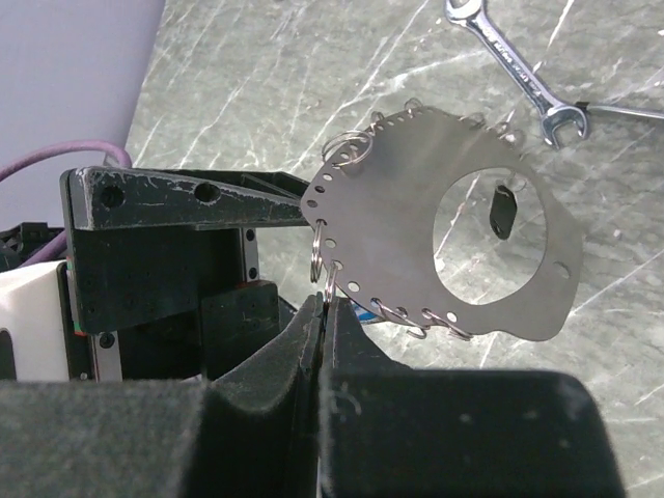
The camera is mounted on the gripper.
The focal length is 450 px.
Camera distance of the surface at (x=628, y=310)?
32.5 cm

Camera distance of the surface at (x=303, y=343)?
9.7 cm

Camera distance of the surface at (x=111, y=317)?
17.0 cm

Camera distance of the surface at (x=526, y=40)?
35.7 cm

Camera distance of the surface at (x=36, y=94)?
57.6 cm

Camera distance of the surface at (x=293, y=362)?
8.6 cm

